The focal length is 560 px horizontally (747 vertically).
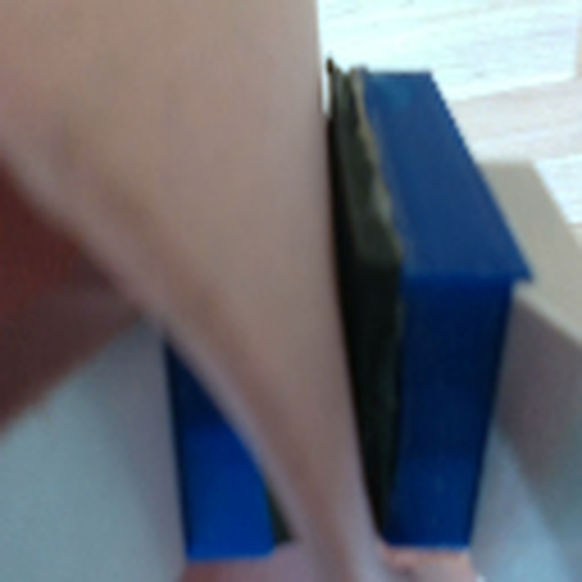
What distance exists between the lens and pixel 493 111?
30.1 centimetres

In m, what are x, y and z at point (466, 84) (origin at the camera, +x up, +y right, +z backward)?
(0.080, 0.091, -0.295)

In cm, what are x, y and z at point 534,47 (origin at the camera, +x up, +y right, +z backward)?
(9.2, 12.3, -28.7)

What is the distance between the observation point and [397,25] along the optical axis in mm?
283

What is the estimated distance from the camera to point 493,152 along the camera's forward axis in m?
0.312

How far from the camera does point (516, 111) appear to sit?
0.302 m

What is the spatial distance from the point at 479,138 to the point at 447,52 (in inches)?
1.65

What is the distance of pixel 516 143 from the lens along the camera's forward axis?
0.310 m

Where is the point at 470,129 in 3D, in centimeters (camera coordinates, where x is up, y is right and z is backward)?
(6.5, 9.7, -30.6)

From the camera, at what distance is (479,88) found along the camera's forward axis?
0.295 meters

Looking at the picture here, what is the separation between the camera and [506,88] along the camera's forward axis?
11.65 inches

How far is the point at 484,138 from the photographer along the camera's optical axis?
30.8 centimetres

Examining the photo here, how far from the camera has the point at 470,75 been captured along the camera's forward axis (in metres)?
0.293
